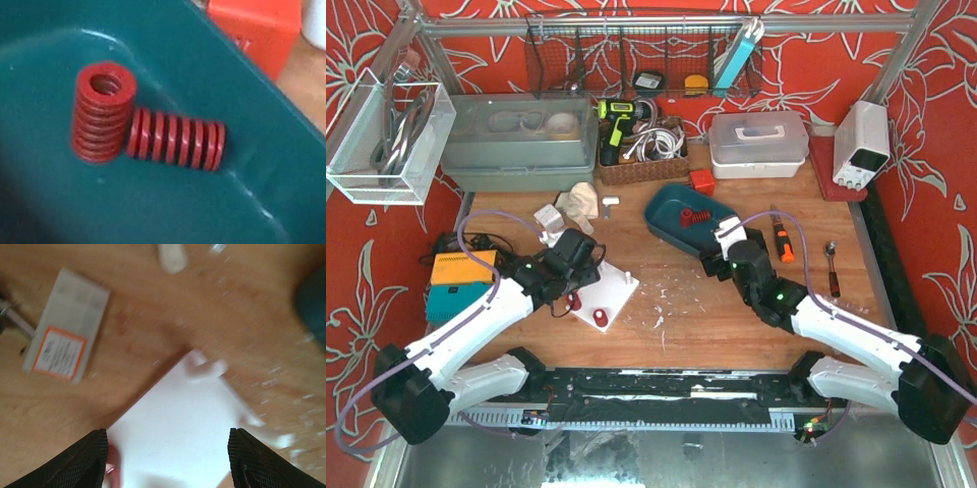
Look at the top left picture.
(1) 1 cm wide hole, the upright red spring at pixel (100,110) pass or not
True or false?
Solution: False.
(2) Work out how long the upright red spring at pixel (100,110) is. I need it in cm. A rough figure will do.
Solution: 6 cm.
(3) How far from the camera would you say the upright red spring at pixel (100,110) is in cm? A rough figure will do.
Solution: 27 cm.
